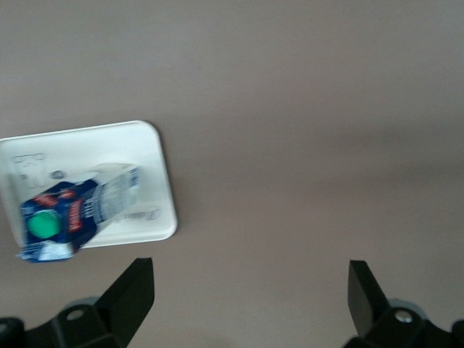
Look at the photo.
**Question:** I'm about to grab the green cap. How wide is it (cm)?
**Answer:** 3.9 cm

**Question:** Estimate the camera's range to the green cap. (Unit: cm)
**Answer:** 39.6 cm

